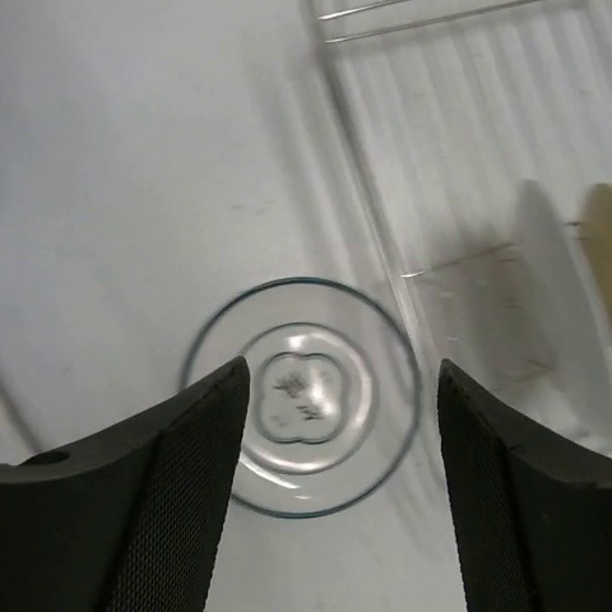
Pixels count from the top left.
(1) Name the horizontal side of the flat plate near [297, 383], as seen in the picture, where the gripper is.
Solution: Right.
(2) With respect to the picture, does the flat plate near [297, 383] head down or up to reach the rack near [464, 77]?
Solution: Up.
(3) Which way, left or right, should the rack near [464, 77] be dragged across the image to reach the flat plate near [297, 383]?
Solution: Left.
